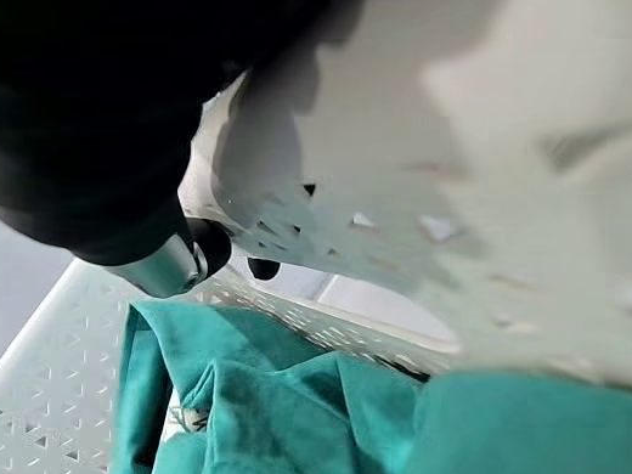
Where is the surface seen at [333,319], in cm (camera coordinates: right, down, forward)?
(0.6, 2.7, 12.7)

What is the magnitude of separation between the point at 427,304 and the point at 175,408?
0.324 ft

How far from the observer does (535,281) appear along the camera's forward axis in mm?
59

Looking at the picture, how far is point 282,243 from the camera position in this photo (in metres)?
0.098

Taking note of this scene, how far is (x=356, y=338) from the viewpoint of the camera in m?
0.128

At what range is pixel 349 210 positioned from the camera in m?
0.072

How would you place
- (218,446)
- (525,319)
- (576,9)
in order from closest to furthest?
(576,9), (525,319), (218,446)

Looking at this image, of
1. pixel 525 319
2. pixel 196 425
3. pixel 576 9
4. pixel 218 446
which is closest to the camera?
pixel 576 9

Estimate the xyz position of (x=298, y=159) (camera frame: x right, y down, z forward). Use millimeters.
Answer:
(-3, -14, 71)

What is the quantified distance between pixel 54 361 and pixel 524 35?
208 mm

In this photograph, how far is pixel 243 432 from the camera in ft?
0.324

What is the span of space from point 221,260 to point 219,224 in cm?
1.1

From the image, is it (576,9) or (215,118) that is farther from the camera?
(215,118)

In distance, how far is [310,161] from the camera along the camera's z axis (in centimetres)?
6.9

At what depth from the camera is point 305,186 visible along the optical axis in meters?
0.074

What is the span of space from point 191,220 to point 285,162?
0.044m

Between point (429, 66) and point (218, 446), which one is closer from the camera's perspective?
point (429, 66)

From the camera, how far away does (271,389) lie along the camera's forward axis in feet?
0.369

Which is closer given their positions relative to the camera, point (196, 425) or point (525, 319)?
point (525, 319)

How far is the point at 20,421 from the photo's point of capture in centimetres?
15.9

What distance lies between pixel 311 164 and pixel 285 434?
73 mm

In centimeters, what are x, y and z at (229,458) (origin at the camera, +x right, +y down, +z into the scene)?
(-2.2, 5.6, 9.2)

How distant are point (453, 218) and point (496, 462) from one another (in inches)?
1.60
